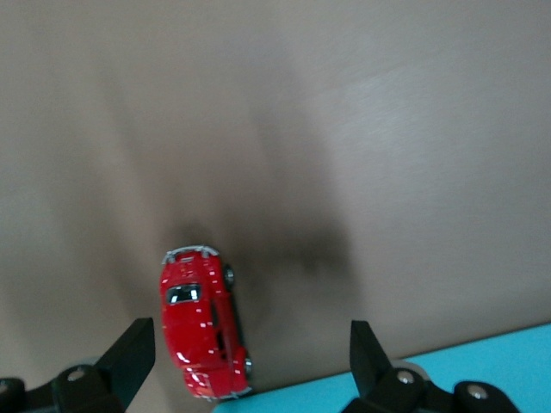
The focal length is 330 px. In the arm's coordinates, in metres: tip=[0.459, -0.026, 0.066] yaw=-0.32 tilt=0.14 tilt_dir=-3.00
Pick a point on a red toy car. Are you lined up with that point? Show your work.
Red toy car: at (203, 337)
Where the gripper would land: (272, 279)
Offset right in the image ≈ -0.037 m
Offset up in the image ≈ -0.023 m
Image right, in the arm's axes = (cos(yaw), sin(yaw)) = (cos(-0.32), sin(-0.32)) = (0.949, -0.315)
Image up, in the arm's axes = (-sin(yaw), cos(yaw)) = (0.315, 0.949)
Move = offset right · image right + offset up · image up = -0.037 · (0.949, -0.315) + (-0.023) · (0.315, 0.949) = (-0.042, -0.010) m
Target = tip + move = (0.459, -0.026) + (-0.042, -0.010) = (0.417, -0.036) m
Length of the move = √((-0.042)² + (-0.010)²) = 0.043 m
Lined up (within 0.02 m)? 0.043 ≥ 0.02, so no
